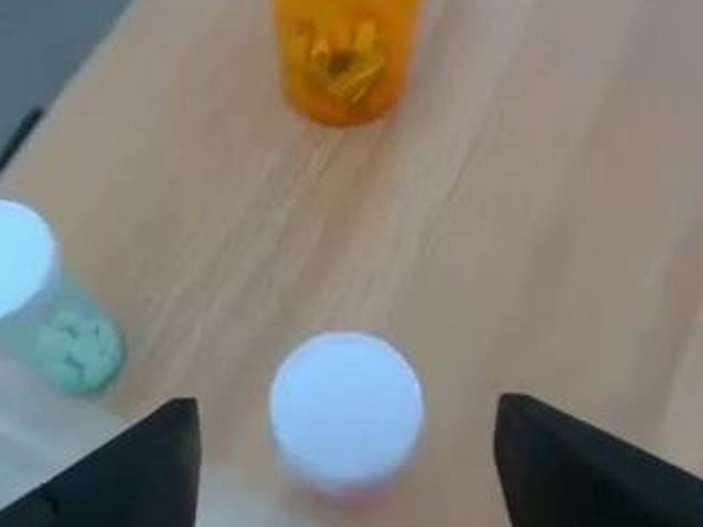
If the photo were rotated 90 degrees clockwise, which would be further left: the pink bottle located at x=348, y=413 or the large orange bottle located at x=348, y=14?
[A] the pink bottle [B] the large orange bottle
[A]
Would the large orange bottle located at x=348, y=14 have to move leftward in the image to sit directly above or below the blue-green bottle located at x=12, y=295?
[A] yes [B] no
[A]
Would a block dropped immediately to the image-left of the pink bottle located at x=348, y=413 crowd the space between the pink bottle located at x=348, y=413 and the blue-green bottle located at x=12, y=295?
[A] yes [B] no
[A]
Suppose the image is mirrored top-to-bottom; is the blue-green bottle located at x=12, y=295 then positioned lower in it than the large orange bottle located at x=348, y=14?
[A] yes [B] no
[B]
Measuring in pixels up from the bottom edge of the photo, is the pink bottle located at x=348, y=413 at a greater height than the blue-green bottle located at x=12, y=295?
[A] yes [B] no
[B]
